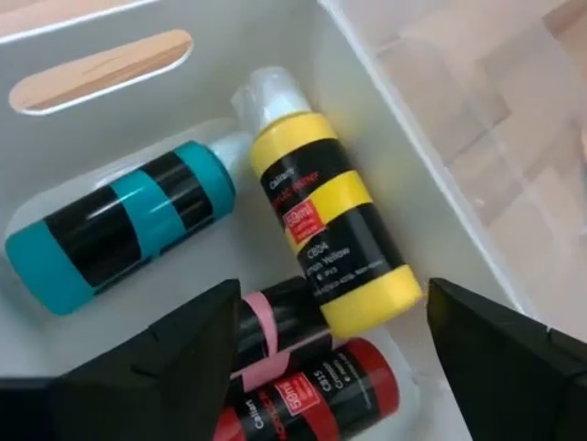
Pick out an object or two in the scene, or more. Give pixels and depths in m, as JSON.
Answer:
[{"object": "pink-banded bottle", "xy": [272, 315], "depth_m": 0.145}, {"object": "red bottle", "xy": [322, 392], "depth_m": 0.147}, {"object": "yellow-and-black bottle", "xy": [327, 221], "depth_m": 0.132}, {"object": "teal bottle", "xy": [121, 227], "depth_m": 0.132}]

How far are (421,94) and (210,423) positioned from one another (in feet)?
0.72

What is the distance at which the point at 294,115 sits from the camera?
14.1 cm

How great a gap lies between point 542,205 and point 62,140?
26.8 centimetres

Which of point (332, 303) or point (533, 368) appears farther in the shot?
point (332, 303)

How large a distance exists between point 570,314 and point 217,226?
0.22m

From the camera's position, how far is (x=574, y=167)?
27.1 centimetres

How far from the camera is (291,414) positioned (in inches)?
5.59

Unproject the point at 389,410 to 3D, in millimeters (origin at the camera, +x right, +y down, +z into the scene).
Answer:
(38, 76, 156)

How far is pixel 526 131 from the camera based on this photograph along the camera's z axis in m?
0.26

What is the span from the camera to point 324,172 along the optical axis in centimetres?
13.5

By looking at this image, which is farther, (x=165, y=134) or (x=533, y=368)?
(x=165, y=134)

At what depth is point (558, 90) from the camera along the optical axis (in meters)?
0.28

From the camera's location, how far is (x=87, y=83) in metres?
0.18

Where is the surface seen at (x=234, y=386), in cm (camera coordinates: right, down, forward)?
(-2.1, 5.9, 13.9)

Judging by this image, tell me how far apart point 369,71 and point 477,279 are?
0.08m

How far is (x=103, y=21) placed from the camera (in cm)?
11.2

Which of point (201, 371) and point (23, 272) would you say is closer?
point (201, 371)
